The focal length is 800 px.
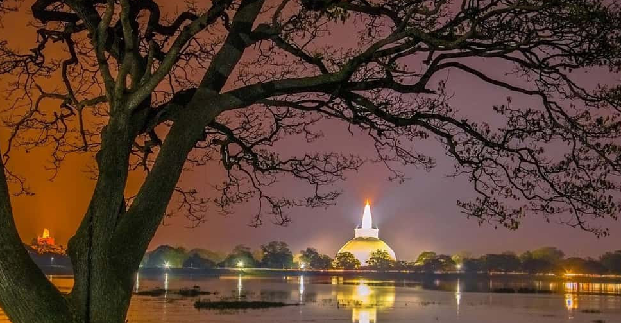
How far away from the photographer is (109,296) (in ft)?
28.6

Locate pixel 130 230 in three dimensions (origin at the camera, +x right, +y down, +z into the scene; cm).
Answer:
(-203, 77, 896)

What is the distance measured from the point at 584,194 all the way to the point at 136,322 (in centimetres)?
3122

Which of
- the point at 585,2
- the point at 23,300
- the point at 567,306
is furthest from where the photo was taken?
the point at 567,306

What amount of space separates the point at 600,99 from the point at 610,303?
67.0 m

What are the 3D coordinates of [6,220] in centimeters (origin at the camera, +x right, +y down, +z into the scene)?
(-315, 61, 821)

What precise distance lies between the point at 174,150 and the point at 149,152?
2.63m

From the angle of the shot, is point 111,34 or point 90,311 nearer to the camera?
point 90,311

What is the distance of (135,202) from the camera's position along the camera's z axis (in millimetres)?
9140

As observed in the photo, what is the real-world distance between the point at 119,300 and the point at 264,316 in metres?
37.2

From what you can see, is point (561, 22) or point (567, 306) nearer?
point (561, 22)

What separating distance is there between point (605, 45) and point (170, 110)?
5520 mm

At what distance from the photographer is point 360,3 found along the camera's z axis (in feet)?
36.1

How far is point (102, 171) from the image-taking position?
8925 millimetres

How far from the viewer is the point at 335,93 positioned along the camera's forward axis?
10.1m

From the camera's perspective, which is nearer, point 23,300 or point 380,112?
point 23,300

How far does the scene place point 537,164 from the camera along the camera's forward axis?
11028mm

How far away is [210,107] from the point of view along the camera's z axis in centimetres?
973

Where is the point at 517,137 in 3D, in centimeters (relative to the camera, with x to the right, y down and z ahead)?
(288, -33, 1119)

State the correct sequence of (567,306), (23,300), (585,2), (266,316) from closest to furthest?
(23,300)
(585,2)
(266,316)
(567,306)

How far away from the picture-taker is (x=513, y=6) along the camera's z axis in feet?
29.8

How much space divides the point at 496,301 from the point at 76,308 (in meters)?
68.2

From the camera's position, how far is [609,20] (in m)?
9.87
